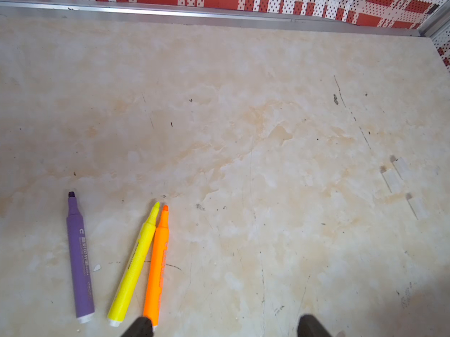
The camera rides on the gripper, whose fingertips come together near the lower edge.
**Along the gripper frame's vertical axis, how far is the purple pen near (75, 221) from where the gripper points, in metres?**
0.047 m down.

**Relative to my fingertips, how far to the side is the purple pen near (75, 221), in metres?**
0.151 m left.

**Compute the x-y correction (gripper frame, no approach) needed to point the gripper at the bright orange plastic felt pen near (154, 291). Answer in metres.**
0.071 m left / 0.108 m down.

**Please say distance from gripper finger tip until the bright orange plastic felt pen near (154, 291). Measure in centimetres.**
Roughly 17.3 cm.

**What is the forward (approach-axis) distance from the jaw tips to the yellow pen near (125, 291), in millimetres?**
Roughly 111 mm.

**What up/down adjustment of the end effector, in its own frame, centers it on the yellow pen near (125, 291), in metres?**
0.102 m down.

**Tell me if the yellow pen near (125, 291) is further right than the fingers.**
No.

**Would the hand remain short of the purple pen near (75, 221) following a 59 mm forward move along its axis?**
Yes.

